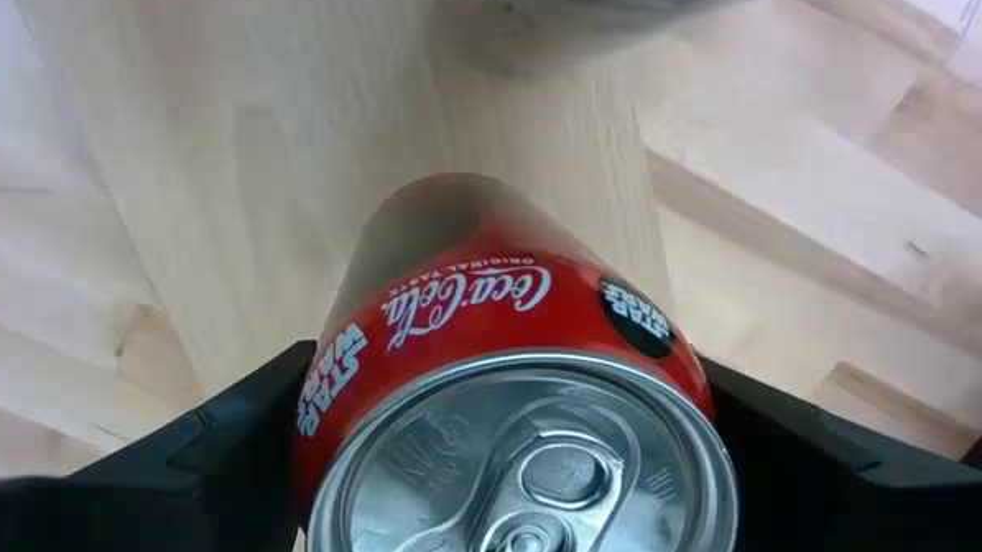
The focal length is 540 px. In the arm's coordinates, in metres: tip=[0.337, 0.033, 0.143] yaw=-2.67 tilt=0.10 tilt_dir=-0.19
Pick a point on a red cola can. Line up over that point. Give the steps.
Red cola can: at (512, 455)
Going straight down, the gripper lands at: (504, 372)
Offset right in the picture: about 0.001 m
Offset up in the picture: about 0.010 m (measured parallel to the ground, though from here the point appears below the landing spot)
Picture right, in the arm's axes = (cos(yaw), sin(yaw)) = (cos(-2.67), sin(-2.67)) = (-0.891, -0.454)
Picture up, in the arm's axes = (-sin(yaw), cos(yaw)) = (0.454, -0.891)
Move = offset right * picture right + offset up * picture up = 0.001 * (-0.891, -0.454) + 0.010 * (0.454, -0.891) = (0.004, -0.009) m
Target = tip + move = (0.337, 0.033) + (0.004, -0.009) = (0.341, 0.024) m
Length of the move = sqrt(0.004^2 + (-0.009)^2) = 0.010 m
Lined up already (within 0.02 m)? 0.010 < 0.02, so yes
